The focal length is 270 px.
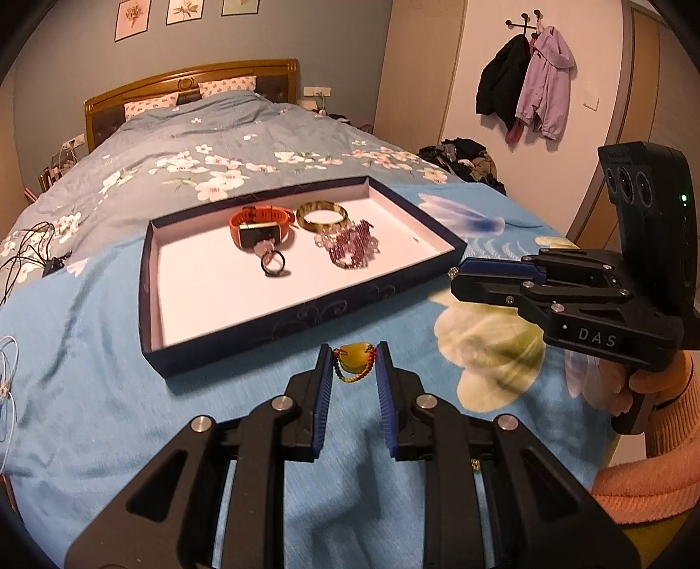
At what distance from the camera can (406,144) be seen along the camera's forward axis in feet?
7.04

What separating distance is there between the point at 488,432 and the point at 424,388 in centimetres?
10.9

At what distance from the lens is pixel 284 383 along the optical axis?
164 mm

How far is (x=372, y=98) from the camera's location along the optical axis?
2.22m

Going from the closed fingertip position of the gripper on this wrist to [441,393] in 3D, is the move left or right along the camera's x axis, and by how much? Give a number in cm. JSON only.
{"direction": "right", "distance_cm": 6.3}

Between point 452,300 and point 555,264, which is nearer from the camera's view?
point 555,264

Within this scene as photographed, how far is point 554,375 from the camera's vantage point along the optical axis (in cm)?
18.2

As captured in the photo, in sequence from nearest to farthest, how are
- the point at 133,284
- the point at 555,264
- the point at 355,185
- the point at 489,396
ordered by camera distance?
the point at 555,264 < the point at 489,396 < the point at 133,284 < the point at 355,185

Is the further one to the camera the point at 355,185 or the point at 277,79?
the point at 277,79

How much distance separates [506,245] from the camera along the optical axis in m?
0.34

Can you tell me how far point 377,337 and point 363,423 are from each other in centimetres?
7.0

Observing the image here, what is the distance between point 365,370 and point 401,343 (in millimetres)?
84

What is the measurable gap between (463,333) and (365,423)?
0.12 meters

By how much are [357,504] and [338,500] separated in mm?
11

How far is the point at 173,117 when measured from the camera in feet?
3.95

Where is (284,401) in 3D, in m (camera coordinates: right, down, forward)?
(-0.022, 0.038, 0.080)

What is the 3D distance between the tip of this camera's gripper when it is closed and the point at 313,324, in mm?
75

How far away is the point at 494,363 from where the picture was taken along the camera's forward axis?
19.2 centimetres

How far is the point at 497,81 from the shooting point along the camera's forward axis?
1.09m

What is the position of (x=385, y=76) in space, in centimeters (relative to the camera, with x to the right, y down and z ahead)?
(31.3, -197.8, 201.7)

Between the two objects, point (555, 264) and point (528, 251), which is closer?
point (555, 264)

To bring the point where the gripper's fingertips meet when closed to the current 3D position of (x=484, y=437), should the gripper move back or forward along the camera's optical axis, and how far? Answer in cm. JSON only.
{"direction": "back", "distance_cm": 6.5}

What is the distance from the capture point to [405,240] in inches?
12.09

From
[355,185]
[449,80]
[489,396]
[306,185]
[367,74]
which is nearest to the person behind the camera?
[489,396]

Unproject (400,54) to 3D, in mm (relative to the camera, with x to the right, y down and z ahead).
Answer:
(433, -2037, 1739)

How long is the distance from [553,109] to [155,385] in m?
1.77

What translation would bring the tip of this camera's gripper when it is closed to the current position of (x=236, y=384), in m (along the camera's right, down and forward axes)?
(-0.076, 0.033, 0.027)
